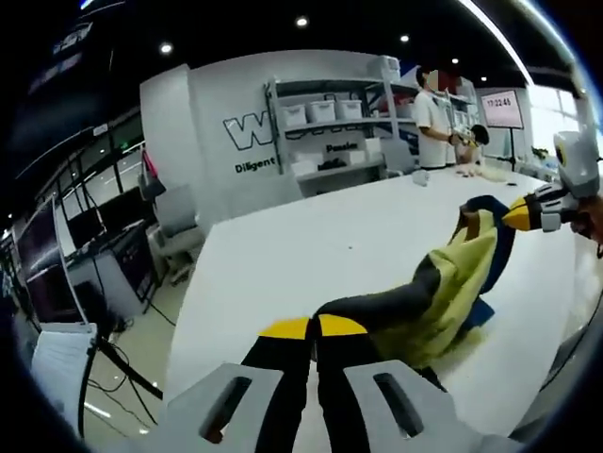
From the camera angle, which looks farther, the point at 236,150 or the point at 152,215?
the point at 236,150

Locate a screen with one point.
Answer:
(501,109)

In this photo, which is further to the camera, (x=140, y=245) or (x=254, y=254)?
(x=140, y=245)

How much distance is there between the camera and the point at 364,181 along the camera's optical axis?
292.8cm

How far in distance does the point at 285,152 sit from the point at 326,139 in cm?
95.2

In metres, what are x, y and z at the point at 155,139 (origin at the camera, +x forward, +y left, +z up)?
(1.742, 1.818, 1.054)

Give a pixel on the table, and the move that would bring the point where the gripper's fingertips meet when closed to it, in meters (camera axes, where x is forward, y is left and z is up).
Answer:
[311,245], offset (0.472, -0.018, -0.008)

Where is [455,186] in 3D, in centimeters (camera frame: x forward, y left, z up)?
(87.2, -83.4, 22.3)

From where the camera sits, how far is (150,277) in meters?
1.68

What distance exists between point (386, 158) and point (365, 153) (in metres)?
0.30

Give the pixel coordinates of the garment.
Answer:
(452, 283)

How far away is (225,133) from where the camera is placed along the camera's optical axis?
2.24 meters

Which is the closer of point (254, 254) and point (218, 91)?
point (254, 254)

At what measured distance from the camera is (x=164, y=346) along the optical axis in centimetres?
104.0

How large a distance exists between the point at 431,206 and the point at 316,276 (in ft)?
1.88

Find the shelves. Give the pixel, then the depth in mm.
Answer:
(328, 124), 1977 mm

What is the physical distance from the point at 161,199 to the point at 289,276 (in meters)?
2.05

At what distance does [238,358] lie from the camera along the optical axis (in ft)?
0.90

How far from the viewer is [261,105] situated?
7.403ft

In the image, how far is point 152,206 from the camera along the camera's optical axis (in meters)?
1.84

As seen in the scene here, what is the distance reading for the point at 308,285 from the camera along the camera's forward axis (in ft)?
1.42
